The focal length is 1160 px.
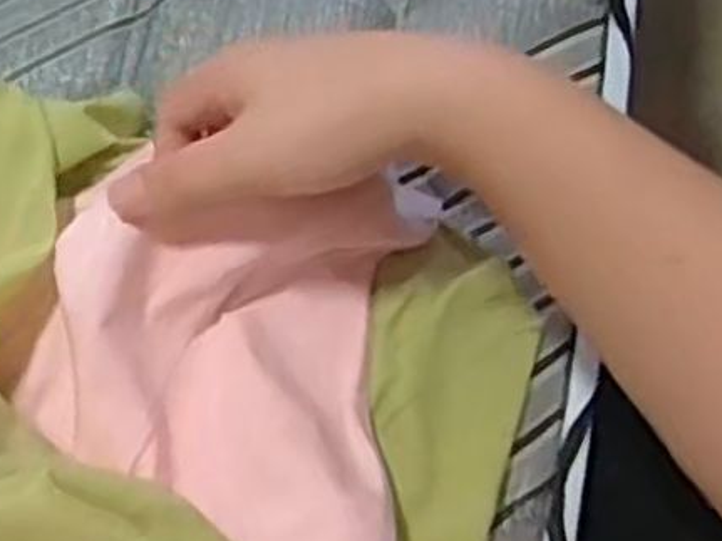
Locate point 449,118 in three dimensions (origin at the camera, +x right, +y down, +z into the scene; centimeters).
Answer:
(2.9, -5.1, 38.8)

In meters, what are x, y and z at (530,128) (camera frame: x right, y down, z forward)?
(0.055, -0.047, 0.382)

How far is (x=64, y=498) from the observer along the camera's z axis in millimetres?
365

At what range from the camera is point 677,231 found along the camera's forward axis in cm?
37.8

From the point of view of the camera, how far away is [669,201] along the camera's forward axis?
1.235 feet

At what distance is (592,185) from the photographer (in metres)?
0.383

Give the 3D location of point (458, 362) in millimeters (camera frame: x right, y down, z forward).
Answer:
(39, 37, 483)

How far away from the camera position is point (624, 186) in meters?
0.379

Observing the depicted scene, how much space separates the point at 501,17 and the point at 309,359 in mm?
198

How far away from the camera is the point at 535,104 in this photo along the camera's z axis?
381mm

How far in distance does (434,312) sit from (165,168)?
13.3cm

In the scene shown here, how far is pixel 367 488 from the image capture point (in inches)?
17.24

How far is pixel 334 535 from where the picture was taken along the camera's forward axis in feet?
1.380

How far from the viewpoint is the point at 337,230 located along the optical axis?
47.7cm
